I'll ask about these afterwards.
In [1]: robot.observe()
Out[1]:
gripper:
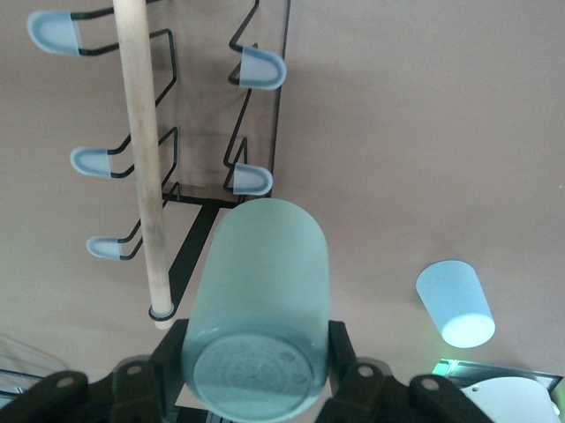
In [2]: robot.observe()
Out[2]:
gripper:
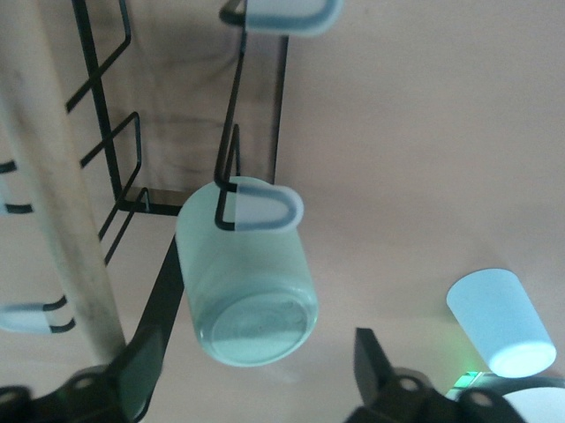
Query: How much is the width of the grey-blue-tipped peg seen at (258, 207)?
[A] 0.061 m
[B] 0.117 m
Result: [A]
